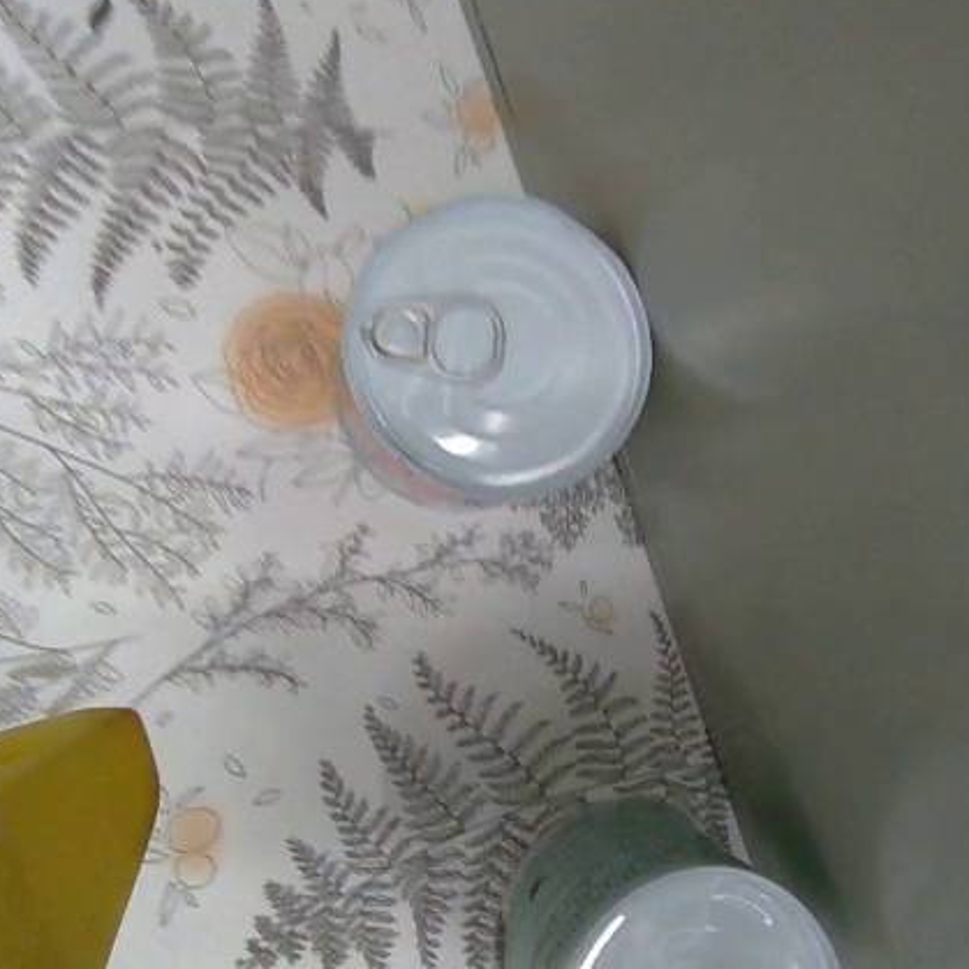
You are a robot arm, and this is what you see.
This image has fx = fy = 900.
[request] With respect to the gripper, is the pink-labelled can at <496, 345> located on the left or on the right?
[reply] Hmm, left.
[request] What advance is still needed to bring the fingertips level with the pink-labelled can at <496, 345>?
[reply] The pink-labelled can at <496, 345> is 13.2 centimeters ahead.
